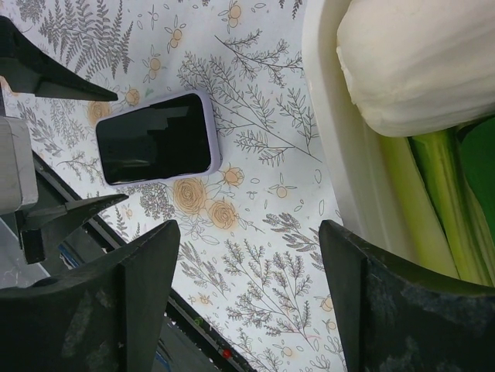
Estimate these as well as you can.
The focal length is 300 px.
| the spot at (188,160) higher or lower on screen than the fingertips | higher |
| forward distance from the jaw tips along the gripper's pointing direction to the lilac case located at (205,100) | 14.6 centimetres |
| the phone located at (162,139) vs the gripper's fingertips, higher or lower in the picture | higher |
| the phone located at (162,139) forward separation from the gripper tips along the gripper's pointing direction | 13.9 centimetres |
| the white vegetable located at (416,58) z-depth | 11.2 centimetres |
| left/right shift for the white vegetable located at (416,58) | 6.4 centimetres right |
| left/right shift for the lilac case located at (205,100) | 3.7 centimetres left |
